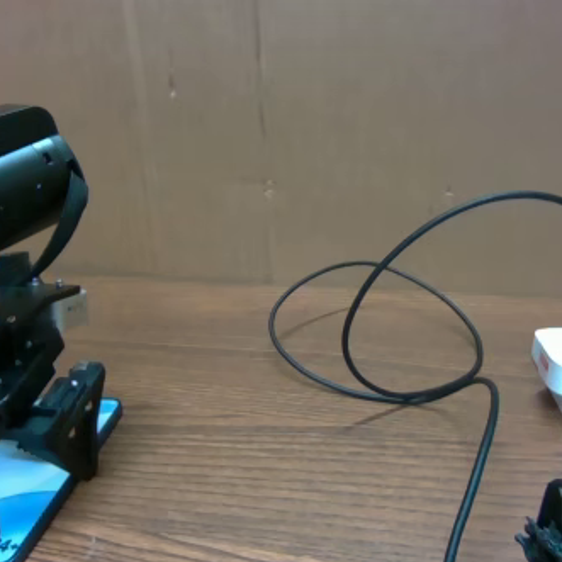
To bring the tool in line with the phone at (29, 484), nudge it left.
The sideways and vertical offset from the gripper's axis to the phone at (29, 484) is 0.156 meters left and 0.180 meters down.
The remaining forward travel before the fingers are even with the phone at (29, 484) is 0.198 meters.
